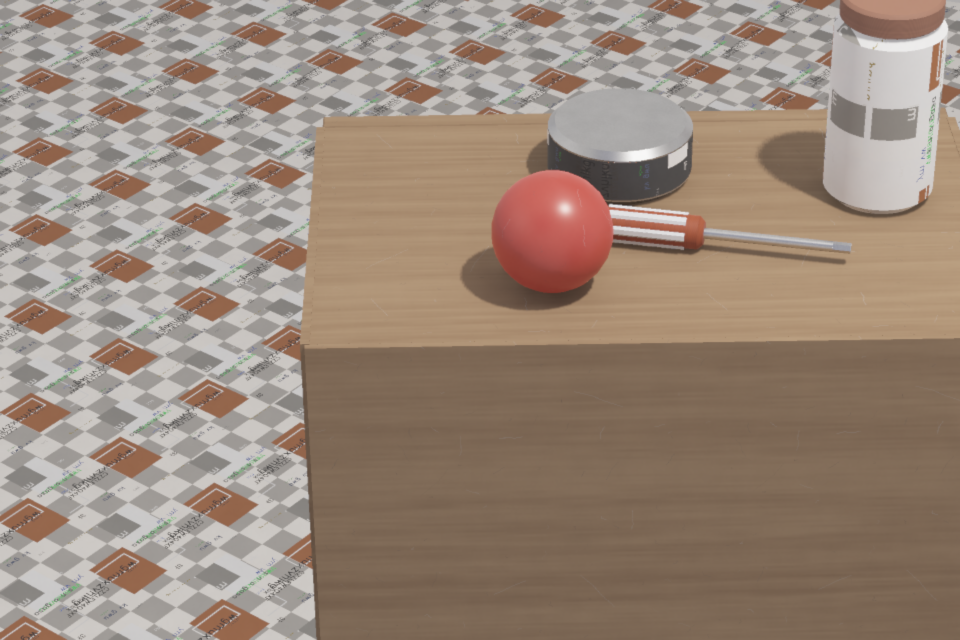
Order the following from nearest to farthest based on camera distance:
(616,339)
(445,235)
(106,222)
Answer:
1. (616,339)
2. (445,235)
3. (106,222)

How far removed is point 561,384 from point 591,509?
0.284 ft

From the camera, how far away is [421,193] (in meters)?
1.547

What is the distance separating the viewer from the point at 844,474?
4.799ft

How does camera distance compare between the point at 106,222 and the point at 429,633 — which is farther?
the point at 106,222

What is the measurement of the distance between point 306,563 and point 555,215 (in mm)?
2188

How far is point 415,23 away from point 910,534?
348.2cm

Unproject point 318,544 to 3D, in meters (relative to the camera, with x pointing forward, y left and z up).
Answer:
(1.484, 0.090, -0.126)

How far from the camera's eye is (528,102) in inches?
182.09

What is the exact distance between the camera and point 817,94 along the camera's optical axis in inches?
182.66

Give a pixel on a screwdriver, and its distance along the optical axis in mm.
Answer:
(695,232), 1478 mm

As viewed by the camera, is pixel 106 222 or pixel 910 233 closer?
pixel 910 233

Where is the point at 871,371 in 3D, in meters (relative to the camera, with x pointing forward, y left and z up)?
(1.425, -0.211, -0.028)

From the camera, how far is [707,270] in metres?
1.474

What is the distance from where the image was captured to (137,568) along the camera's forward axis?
354.4 cm

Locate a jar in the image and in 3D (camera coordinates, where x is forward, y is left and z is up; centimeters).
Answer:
(884,103), at (147.7, -22.6, 12.1)

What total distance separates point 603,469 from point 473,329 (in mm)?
110

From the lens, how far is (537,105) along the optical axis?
4.616 m

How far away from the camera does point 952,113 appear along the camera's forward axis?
4.577 meters
